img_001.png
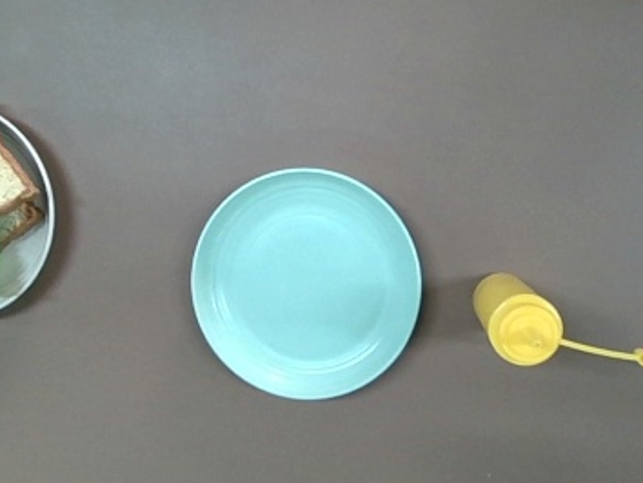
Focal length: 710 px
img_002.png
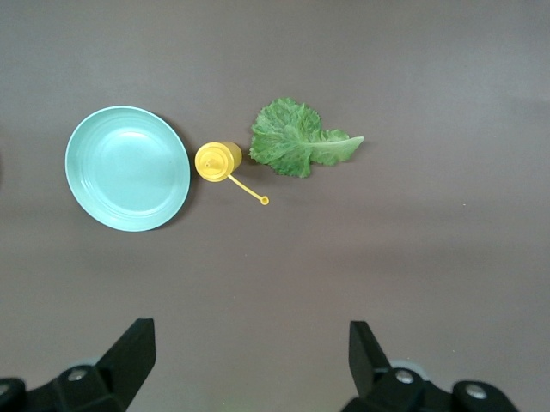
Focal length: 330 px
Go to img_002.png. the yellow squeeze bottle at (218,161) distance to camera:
395 millimeters
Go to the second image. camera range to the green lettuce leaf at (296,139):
517 millimeters
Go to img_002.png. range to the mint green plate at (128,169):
542 millimeters
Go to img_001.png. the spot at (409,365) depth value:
617 millimeters
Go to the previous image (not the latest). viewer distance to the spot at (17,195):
595 millimeters
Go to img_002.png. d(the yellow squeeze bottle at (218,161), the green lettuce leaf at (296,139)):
166 millimeters
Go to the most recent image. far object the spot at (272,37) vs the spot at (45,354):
the spot at (45,354)
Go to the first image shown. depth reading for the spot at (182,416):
651 millimeters
